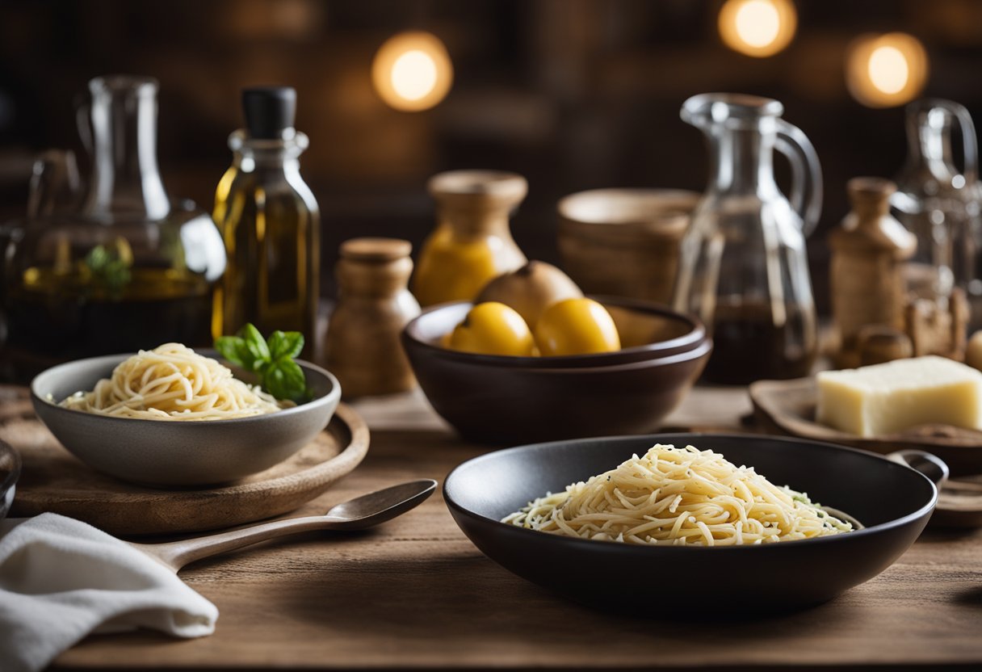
Tell which is farther away: the wooden bowl seen at 547,386 or the metal spoon seen at 291,526.
wooden bowl
The glass pitcher with handle seen at 750,243 — how wide is it in reality, in cm? Leave out the unit.
10.1
wondering how long the pile of spaghetti seen at 680,504 is
(in cm) Leave out the unit.
17.7
How long is the white ceramic bowl seen at 178,437 please, in cm? Leave out the unit.
15.7
